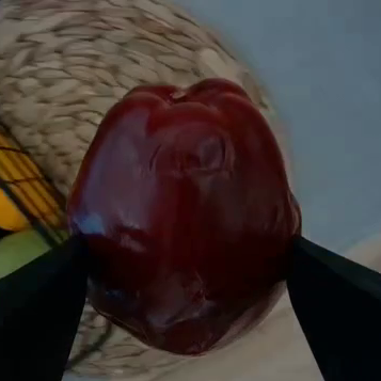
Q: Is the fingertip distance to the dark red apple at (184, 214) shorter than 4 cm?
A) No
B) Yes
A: B) Yes
